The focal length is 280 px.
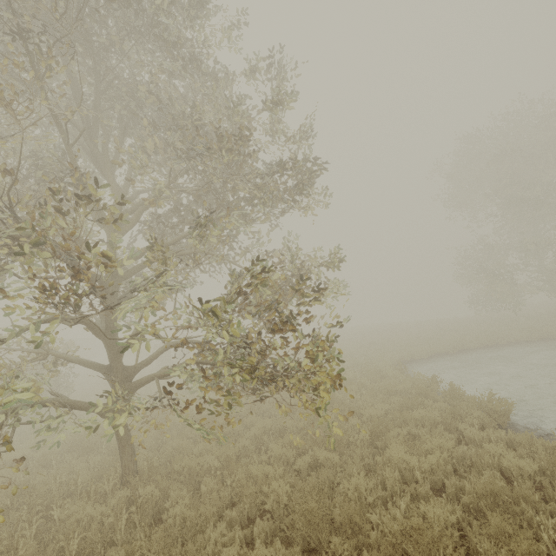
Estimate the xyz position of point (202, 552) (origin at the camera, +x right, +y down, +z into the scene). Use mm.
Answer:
(-1103, 4037, 4082)

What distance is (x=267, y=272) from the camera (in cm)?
458

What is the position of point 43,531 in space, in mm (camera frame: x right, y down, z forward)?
(-4790, 5181, 5688)

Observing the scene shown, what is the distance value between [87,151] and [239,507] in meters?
9.83

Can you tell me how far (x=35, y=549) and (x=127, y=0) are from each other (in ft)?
34.1

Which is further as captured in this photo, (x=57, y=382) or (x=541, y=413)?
(x=57, y=382)

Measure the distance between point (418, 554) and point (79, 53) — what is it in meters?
12.4

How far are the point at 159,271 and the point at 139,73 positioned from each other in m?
5.96

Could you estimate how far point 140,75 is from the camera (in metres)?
7.30

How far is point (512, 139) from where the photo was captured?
76.2ft

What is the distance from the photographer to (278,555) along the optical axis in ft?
13.0

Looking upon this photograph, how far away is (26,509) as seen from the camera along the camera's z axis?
18.1 feet

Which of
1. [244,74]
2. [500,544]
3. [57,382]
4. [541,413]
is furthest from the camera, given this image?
[57,382]

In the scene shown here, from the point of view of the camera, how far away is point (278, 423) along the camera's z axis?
838 centimetres

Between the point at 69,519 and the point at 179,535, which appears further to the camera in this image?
the point at 69,519

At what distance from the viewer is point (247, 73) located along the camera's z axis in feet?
24.3

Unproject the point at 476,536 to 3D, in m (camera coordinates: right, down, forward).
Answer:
(2.61, 3.40, 3.66)

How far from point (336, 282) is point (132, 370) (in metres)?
6.05

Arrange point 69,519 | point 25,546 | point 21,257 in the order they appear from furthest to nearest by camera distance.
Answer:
point 69,519 → point 25,546 → point 21,257

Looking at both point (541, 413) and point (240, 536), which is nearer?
point (240, 536)

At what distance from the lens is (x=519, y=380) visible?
11039 mm

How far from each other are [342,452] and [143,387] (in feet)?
55.3

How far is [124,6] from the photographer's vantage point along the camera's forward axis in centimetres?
598
